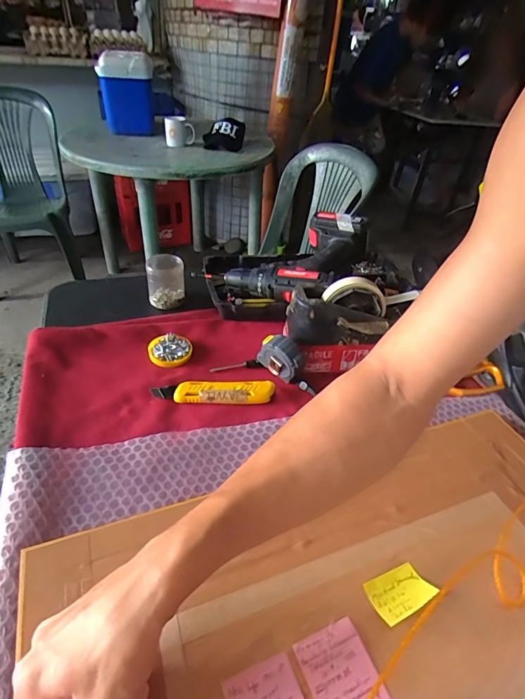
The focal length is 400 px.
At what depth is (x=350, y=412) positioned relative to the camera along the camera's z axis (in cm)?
29.5

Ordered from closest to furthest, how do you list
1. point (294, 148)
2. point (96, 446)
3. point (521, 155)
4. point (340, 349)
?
point (521, 155)
point (96, 446)
point (340, 349)
point (294, 148)

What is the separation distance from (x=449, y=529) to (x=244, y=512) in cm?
23.9

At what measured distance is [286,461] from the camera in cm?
28.0

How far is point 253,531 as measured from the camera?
264 millimetres

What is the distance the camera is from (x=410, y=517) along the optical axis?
0.389m

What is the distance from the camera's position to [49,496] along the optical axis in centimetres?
38.4

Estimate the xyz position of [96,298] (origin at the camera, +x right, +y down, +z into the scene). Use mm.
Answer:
(-284, -87, 677)

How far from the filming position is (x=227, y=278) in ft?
2.159

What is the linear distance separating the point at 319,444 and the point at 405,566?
0.162 meters

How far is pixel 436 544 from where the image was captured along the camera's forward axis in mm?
371

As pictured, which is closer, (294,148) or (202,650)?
(202,650)

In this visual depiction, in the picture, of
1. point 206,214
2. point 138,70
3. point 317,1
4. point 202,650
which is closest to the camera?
point 202,650

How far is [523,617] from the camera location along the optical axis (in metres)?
0.327

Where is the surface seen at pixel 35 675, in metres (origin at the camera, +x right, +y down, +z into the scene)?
(-0.123, 0.176, 0.214)

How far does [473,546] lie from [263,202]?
1.906m

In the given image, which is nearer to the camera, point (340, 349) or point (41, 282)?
point (340, 349)

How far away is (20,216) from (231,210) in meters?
1.132

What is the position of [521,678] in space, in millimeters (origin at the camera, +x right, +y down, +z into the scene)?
(192, 243, 293)

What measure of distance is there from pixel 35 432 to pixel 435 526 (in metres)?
0.429

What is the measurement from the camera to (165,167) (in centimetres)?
141.0

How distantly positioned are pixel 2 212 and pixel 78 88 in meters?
1.035

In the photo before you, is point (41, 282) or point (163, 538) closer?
point (163, 538)
